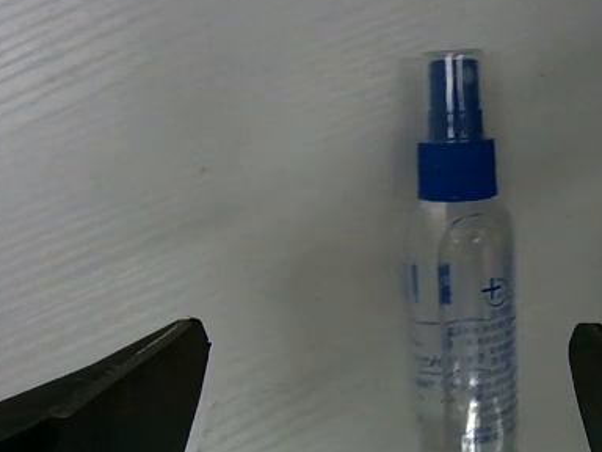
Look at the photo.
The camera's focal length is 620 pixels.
In gripper-forward terms, how far away is the blue glue-bottle cap located at (x=458, y=154) from the tips?
[A] 5 centimetres [B] 3 centimetres [C] 7 centimetres [D] 10 centimetres
Answer: [A]
Is the arm lined up on the blue glue-bottle cap located at (x=458, y=154), give or take 5 centimetres?
[A] No [B] Yes
Answer: [B]
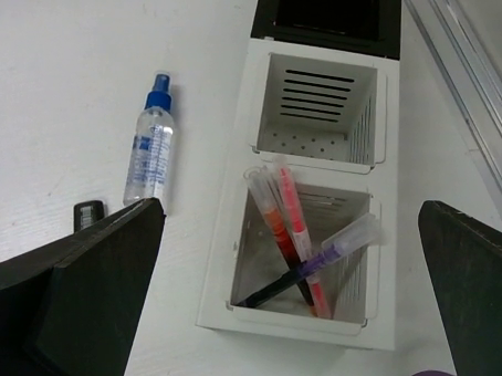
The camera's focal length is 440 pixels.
In gripper-forward terms, how far away is the slotted black-and-white three-compartment organizer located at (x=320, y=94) from the tips?
[A] 17 centimetres [B] 58 centimetres [C] 26 centimetres [D] 38 centimetres
Answer: [A]
Is the arm lined up on the slotted black-and-white three-compartment organizer, give or take 4.9 centimetres?
[A] No [B] Yes
Answer: [A]
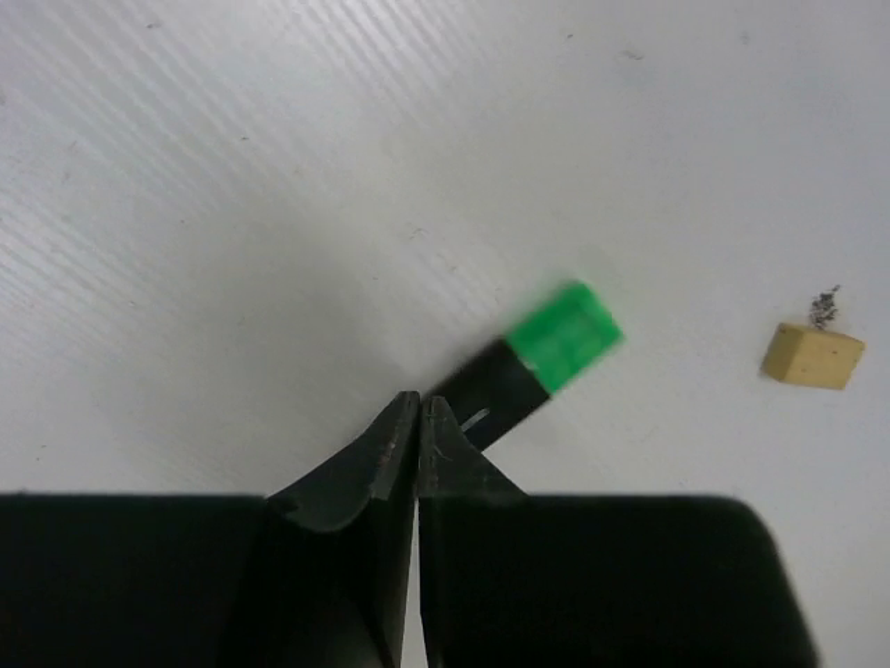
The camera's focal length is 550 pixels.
In gripper-forward terms, how far away is the green cap from the tips?
[A] 4 centimetres [B] 6 centimetres
Answer: [A]
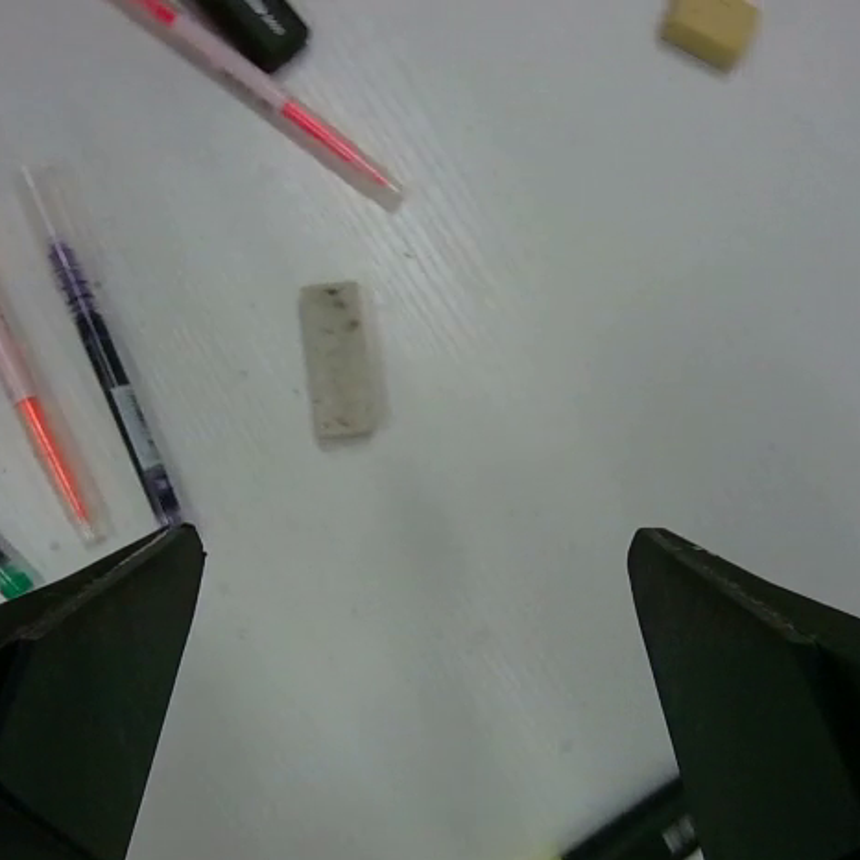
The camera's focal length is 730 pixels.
In gripper-forward terms, how far away is the pink pen located at (x=226, y=63) from the tips?
[A] 19 centimetres [B] 39 centimetres
Answer: [A]
